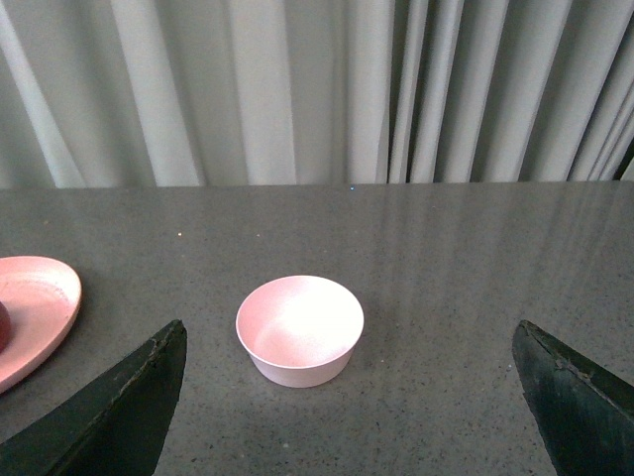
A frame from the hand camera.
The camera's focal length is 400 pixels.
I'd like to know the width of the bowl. approx. 0.123 meters
